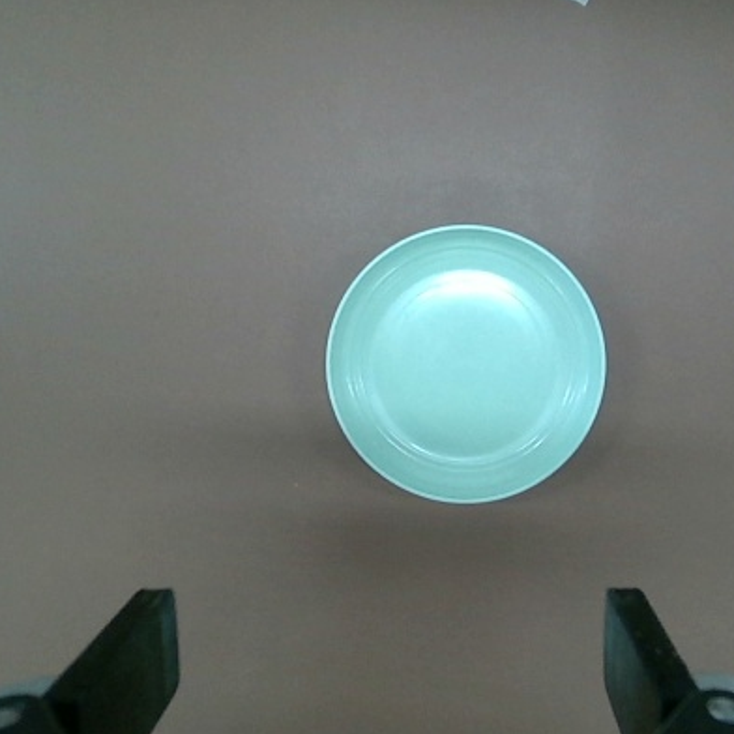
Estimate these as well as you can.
quick check: the green plate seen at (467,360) left or right of the tool tip Answer: I'd say right.
What up/down adjustment of the end effector, in its own frame, centers it on the green plate? Roughly is fine. Answer: Jog 8 mm up.
Give the depth of the green plate relative to the camera. Roughly is fine. Answer: 533 mm, roughly.
